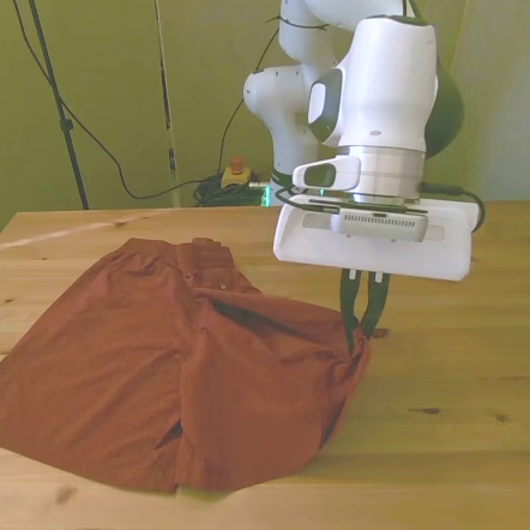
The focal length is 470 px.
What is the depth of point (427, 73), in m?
0.441
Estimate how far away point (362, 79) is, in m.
0.452
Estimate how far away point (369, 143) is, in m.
0.451
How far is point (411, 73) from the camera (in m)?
0.435
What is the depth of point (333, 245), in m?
0.494
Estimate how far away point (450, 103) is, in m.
0.531
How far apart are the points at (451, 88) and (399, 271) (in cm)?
22.9
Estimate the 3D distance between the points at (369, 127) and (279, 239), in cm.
14.3
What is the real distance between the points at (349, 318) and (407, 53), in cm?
26.9
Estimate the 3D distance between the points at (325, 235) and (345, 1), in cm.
33.9
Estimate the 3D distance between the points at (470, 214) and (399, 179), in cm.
9.0
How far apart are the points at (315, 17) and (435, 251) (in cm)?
38.8
